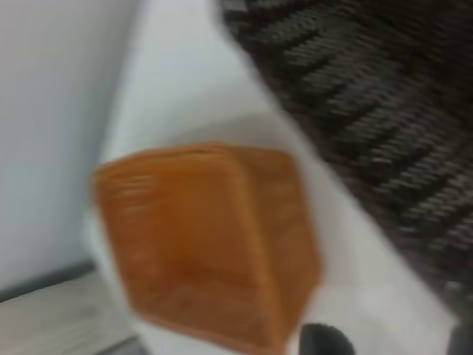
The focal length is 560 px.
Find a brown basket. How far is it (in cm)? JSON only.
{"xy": [207, 221], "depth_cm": 63.8}
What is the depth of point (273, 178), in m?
0.443
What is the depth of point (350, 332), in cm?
51.1
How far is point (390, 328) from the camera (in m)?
0.469
